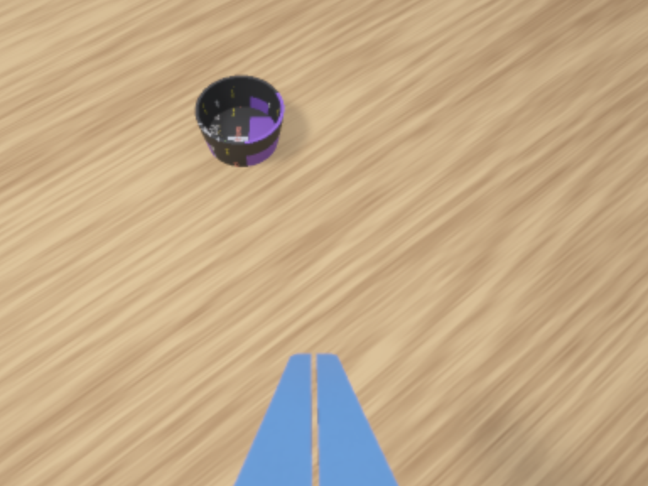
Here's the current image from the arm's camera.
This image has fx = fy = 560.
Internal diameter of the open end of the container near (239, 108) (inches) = 1.4
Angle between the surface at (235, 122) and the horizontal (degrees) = 0
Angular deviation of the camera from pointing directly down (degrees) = 29
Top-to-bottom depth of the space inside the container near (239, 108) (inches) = 0.6
